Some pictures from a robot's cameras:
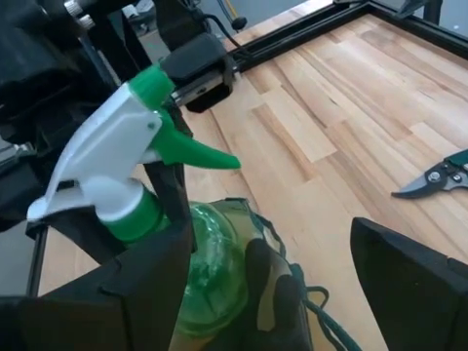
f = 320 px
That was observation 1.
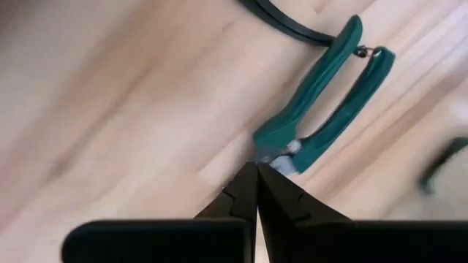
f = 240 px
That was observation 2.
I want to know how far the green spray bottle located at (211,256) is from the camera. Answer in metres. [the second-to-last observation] 0.195 m
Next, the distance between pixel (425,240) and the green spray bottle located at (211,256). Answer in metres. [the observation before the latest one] 0.248 m
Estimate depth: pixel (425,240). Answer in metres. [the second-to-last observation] 0.321 m
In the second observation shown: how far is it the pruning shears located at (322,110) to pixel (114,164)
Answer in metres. 0.141 m
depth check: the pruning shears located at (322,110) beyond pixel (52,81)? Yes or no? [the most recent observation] yes
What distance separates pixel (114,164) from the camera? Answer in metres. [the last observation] 0.131 m
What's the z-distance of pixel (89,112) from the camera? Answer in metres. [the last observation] 0.112 m
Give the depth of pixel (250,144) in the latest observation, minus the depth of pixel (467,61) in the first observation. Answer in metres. -0.306 m
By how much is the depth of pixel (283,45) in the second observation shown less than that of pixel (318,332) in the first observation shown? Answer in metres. 0.160 m
